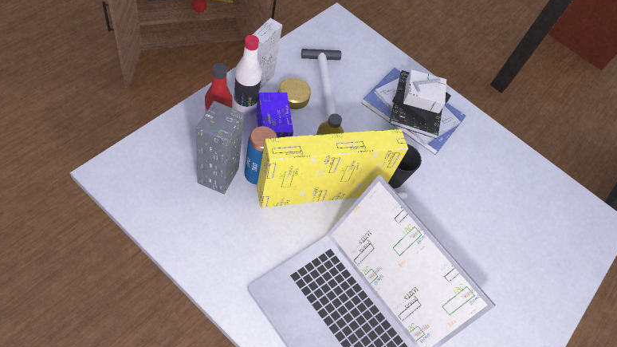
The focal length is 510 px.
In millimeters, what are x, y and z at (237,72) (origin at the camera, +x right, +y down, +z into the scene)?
(-164, -233, 1166)

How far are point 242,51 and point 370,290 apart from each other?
1.903m

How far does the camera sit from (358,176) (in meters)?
1.118

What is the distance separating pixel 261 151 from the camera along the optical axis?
106.4 centimetres

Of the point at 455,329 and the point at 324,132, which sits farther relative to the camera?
the point at 324,132

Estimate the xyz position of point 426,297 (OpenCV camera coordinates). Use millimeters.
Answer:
(233, 246, 995)

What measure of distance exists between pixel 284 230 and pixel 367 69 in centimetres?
56.7

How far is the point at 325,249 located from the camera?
110.9 centimetres

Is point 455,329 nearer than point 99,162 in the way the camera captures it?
Yes

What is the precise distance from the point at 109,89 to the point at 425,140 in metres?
1.695

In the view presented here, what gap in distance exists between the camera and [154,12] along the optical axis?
247.6cm

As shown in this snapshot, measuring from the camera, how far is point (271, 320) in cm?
100.7

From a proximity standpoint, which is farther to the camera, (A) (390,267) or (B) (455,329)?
(A) (390,267)

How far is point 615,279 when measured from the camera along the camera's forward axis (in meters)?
2.334

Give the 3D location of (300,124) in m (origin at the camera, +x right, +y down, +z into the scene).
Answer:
(-0.021, -0.124, 1.294)

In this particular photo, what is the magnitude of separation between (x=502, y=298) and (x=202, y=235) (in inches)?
26.90

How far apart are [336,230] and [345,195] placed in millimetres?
109

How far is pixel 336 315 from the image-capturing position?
103.4 centimetres

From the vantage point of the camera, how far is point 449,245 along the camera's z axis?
118.2 centimetres

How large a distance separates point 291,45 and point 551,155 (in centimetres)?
184.0

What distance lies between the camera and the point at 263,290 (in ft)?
3.400

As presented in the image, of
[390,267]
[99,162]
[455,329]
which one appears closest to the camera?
[455,329]

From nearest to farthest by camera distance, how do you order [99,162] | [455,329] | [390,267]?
[455,329]
[390,267]
[99,162]
